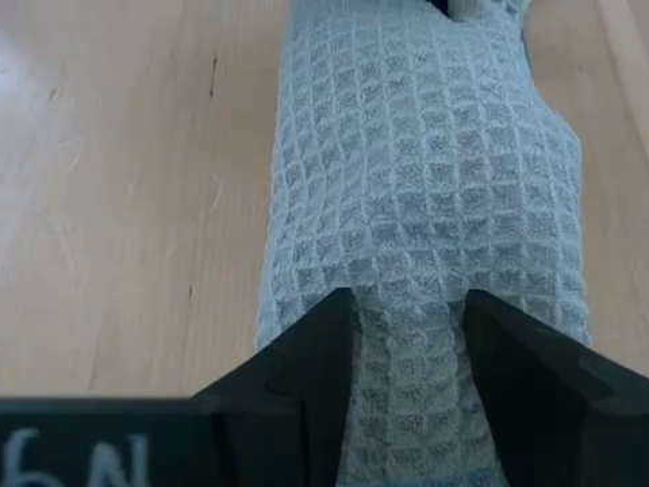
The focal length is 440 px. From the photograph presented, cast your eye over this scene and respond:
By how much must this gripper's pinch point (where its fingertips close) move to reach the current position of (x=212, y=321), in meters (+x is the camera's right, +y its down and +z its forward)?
(-0.053, 0.005, 0.028)

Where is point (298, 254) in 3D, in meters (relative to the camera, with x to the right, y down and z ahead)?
(-0.006, 0.003, 0.112)

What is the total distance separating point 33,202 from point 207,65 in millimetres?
85

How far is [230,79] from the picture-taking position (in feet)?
0.599

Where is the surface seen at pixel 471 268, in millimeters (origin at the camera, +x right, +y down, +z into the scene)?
(35, 6, 101)

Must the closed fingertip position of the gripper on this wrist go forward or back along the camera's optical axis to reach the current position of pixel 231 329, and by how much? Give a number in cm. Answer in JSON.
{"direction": "forward", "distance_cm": 2.6}

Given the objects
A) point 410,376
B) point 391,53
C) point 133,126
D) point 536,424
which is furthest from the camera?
point 133,126

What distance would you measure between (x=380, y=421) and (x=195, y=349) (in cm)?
6.0

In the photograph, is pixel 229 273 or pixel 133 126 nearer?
pixel 229 273

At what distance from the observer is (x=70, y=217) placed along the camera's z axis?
0.527 feet

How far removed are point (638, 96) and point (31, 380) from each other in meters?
0.225

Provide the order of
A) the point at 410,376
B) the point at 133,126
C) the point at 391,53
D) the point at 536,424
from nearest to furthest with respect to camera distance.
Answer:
1. the point at 536,424
2. the point at 410,376
3. the point at 391,53
4. the point at 133,126

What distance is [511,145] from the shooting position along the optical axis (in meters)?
0.106

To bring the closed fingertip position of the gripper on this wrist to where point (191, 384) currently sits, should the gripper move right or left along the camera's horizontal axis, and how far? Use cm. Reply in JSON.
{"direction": "left", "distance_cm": 5.7}

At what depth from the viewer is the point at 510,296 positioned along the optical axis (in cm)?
9.9

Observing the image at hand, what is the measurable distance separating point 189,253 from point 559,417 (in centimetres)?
11.9

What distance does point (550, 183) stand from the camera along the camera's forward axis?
0.346 ft

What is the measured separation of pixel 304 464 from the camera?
62 mm

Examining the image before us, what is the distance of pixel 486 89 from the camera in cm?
11.5

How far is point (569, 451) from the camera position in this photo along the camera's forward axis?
5.8cm

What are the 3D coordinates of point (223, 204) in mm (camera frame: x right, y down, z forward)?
(-34, -13, 154)

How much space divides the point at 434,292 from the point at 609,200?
81 mm

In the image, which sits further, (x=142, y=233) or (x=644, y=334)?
(x=142, y=233)

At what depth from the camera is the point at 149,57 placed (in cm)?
19.5

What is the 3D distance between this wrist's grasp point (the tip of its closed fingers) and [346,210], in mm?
31

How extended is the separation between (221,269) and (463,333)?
79mm

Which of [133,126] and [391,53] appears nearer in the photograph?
[391,53]
